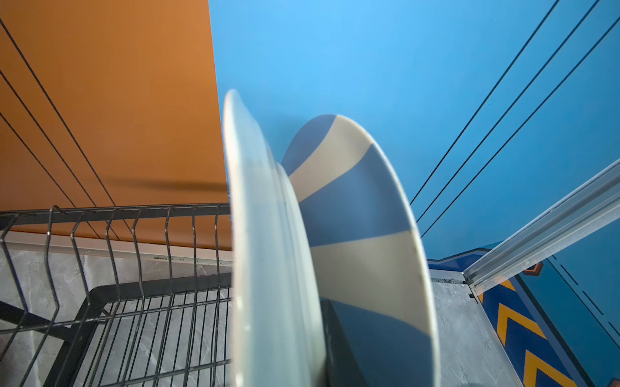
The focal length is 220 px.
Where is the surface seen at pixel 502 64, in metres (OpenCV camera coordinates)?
(0.220, -0.126, 0.238)

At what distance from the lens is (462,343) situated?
419 mm

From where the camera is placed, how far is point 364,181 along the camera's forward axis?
9.3 centimetres

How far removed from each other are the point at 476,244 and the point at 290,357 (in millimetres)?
574

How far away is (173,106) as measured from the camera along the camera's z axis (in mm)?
270

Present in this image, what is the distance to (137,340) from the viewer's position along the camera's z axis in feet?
1.107

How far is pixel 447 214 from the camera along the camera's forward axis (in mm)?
410

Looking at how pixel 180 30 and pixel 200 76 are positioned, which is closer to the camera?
pixel 180 30

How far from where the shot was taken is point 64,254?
0.404 meters

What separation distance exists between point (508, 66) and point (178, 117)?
1.280 feet

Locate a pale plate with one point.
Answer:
(268,251)

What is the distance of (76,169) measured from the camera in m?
0.336

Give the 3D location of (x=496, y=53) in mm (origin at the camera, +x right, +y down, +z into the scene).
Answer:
(206, -133, 231)

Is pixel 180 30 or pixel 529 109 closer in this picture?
pixel 180 30

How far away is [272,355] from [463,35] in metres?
0.301

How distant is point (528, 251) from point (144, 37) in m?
0.699

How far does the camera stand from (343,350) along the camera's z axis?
6.6cm

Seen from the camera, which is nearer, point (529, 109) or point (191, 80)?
point (191, 80)
